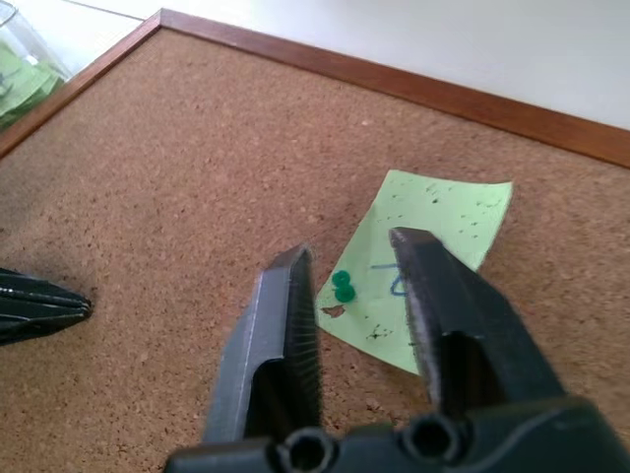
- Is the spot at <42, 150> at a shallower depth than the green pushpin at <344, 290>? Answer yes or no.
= No.
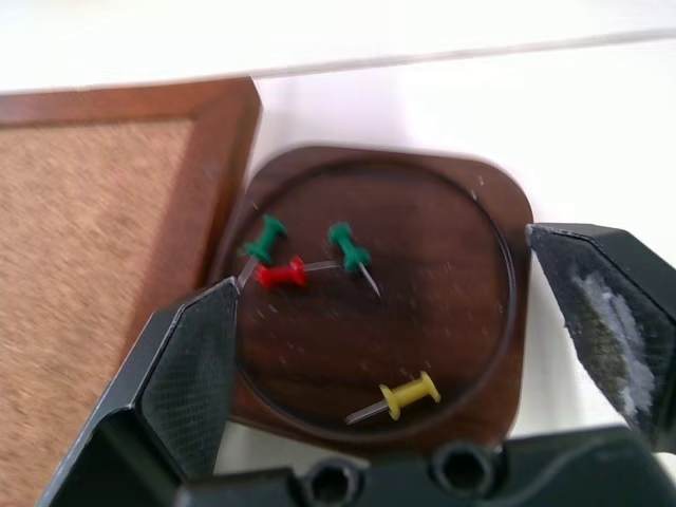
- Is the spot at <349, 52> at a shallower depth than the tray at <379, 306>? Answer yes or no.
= No.
